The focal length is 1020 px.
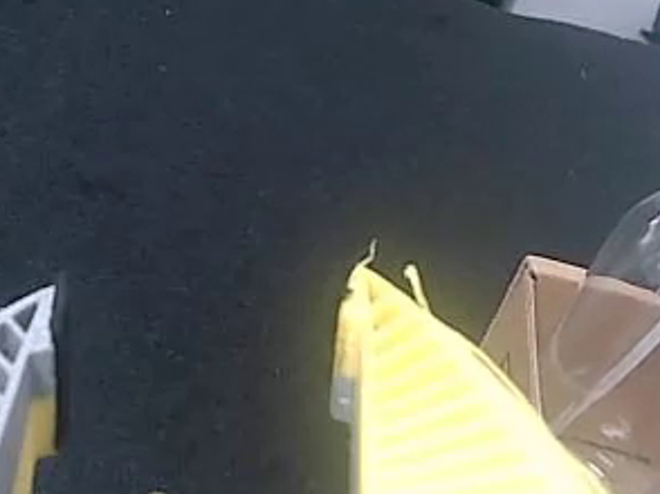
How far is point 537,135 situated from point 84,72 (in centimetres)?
20.5

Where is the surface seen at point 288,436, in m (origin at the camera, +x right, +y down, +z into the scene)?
(-0.013, 0.058, 0.323)

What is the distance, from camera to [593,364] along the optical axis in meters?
0.217

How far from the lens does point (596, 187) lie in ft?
1.506

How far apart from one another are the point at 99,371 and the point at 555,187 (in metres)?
0.224

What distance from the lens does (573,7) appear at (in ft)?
6.436

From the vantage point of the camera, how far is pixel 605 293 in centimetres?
20.8

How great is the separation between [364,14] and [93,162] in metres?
0.192

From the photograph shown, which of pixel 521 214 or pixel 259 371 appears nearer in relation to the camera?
pixel 259 371

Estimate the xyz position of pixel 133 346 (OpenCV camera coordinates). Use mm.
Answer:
(-63, 32, 328)

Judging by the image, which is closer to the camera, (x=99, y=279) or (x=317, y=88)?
(x=99, y=279)

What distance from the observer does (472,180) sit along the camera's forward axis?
17.31 inches

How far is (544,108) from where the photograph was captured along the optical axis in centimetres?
49.6

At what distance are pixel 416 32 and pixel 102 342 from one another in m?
0.263

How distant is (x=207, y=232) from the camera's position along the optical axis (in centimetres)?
37.5

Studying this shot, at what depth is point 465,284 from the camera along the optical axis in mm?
394

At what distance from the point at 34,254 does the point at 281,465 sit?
10.9 cm

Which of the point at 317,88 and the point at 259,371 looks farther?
the point at 317,88

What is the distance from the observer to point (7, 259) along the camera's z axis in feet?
1.107

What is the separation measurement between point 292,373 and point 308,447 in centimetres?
2.7

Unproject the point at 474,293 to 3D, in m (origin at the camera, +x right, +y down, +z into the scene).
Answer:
(0.052, 0.016, 0.392)
